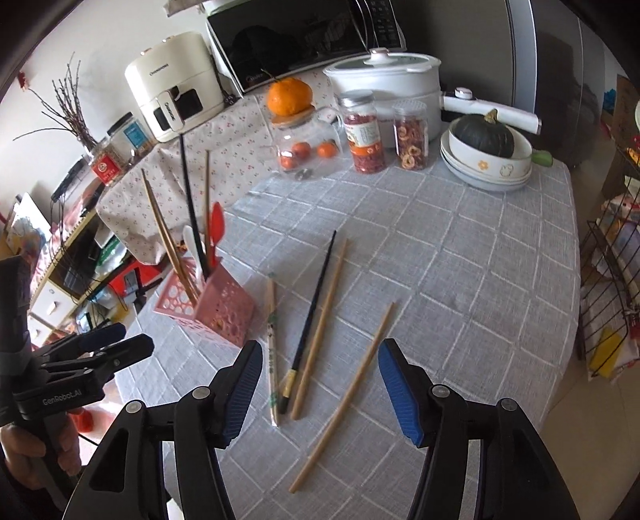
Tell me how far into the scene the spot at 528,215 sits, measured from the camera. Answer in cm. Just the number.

27.0

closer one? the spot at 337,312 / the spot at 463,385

spot at 463,385

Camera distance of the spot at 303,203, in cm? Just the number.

40.5

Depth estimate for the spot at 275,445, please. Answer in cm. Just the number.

22.2

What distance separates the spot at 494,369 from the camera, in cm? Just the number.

19.9

